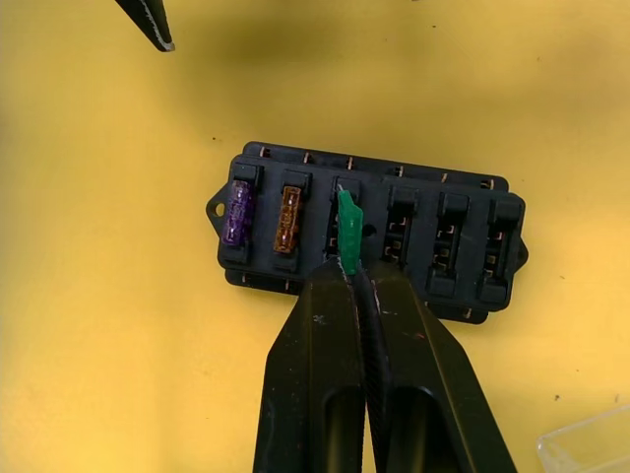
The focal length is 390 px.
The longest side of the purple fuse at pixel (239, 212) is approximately 1.9 cm.
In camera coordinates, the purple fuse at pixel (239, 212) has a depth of 11.3 cm.
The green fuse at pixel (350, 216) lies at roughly 10.2 cm from the camera.
